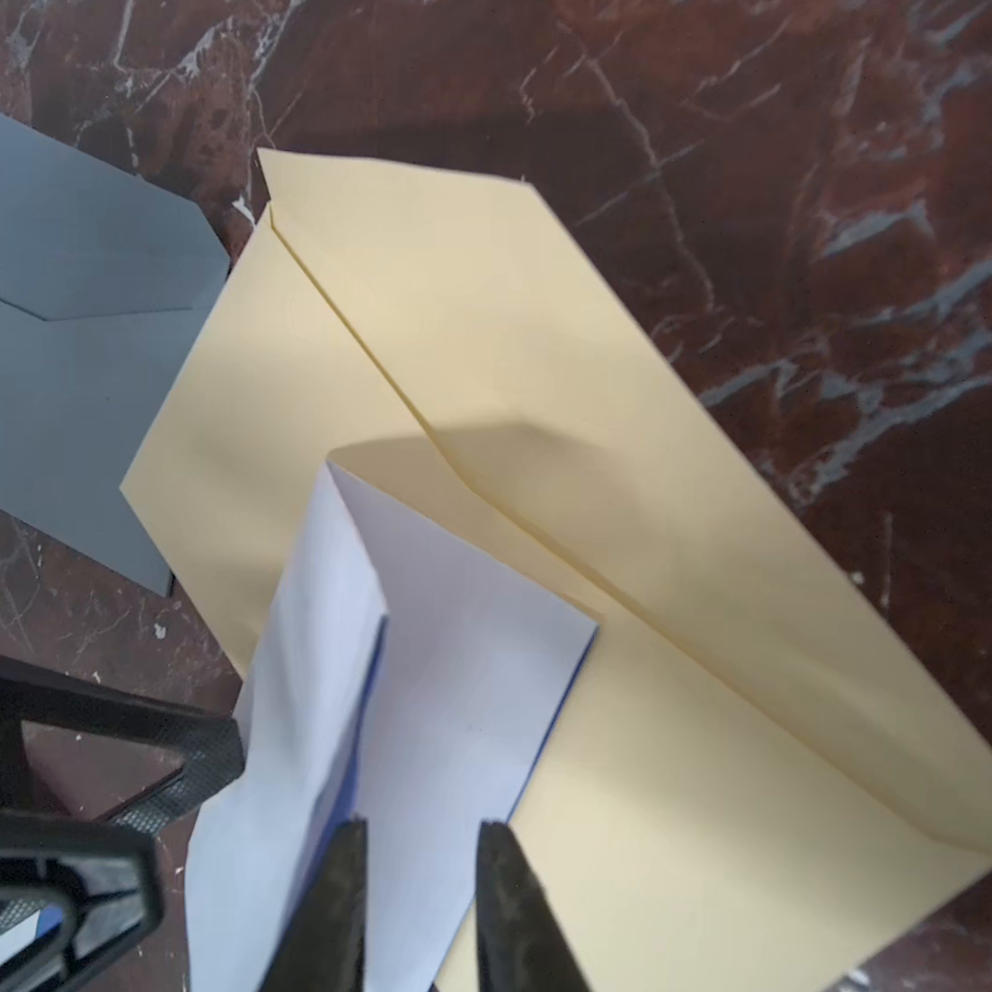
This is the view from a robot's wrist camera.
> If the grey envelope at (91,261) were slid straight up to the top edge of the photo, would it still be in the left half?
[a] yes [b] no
a
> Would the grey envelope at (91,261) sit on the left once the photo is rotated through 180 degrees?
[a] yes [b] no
b
